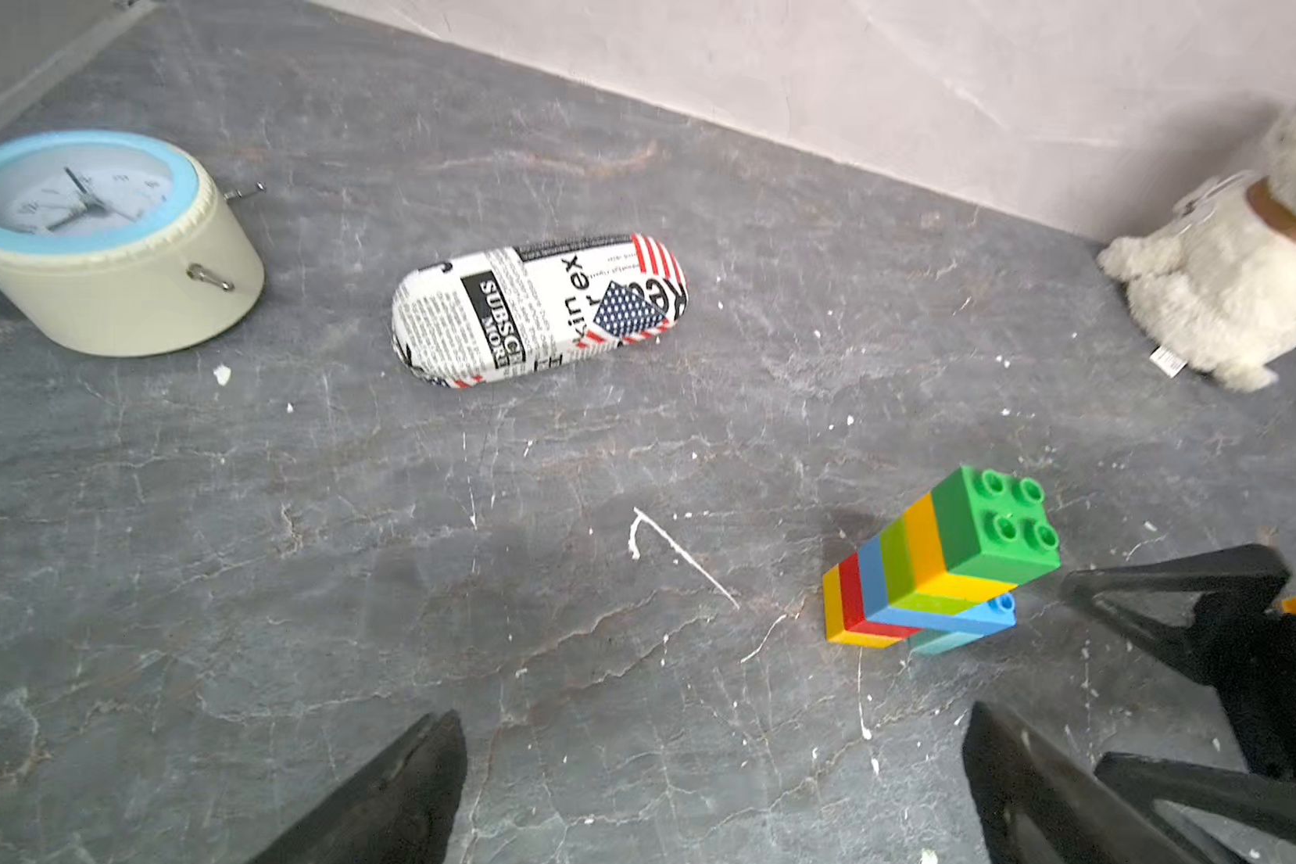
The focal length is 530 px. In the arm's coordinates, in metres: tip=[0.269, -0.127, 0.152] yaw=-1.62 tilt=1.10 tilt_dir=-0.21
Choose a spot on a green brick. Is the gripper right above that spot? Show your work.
Green brick: pixel (1000, 542)
Where the gripper would land: (615, 795)
Error right in the image ≈ 0.105 m
Error up in the image ≈ 0.061 m
Image right, in the arm's axes = (cos(yaw), sin(yaw)) = (cos(-1.62), sin(-1.62)) = (-0.049, -0.999)
Image up, in the arm's axes = (-sin(yaw), cos(yaw)) = (0.999, -0.049)
Move = error right * image right + error up * image up = 0.105 * (-0.049, -0.999) + 0.061 * (0.999, -0.049) = (0.056, -0.108) m
New position = tip + move = (0.269, -0.127) + (0.056, -0.108) = (0.325, -0.235) m
Length of the move = sqrt(0.056^2 + (-0.108)^2) = 0.122 m
Lined up (within 0.02 m)? 0.122 >= 0.02, so no
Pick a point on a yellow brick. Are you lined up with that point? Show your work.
Yellow brick: pixel (938, 581)
Where the gripper would land: (615, 795)
Error right in the image ≈ 0.100 m
Error up in the image ≈ 0.059 m
Image right, in the arm's axes = (cos(yaw), sin(yaw)) = (cos(-1.62), sin(-1.62)) = (-0.049, -0.999)
Image up, in the arm's axes = (-sin(yaw), cos(yaw)) = (0.999, -0.049)
Move = error right * image right + error up * image up = 0.100 * (-0.049, -0.999) + 0.059 * (0.999, -0.049) = (0.054, -0.103) m
New position = tip + move = (0.269, -0.127) + (0.054, -0.103) = (0.323, -0.230) m
Length of the move = sqrt(0.054^2 + (-0.103)^2) = 0.116 m
Lined up (within 0.02 m)? 0.116 >= 0.02, so no
